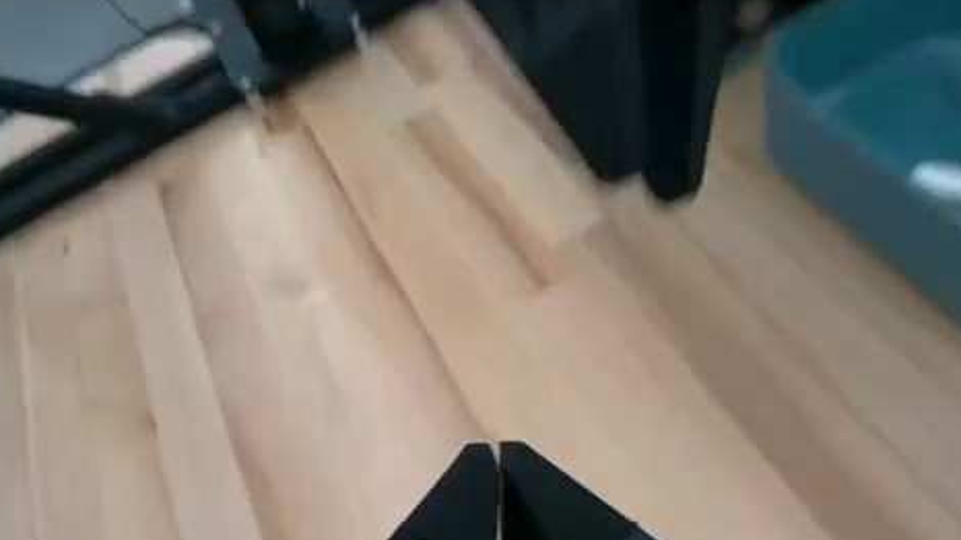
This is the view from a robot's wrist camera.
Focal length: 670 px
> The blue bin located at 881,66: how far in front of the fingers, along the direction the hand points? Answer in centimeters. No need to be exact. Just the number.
35
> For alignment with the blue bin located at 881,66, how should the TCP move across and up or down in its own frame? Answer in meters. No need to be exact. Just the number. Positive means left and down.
-0.27, -0.08
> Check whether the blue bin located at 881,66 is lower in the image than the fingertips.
no
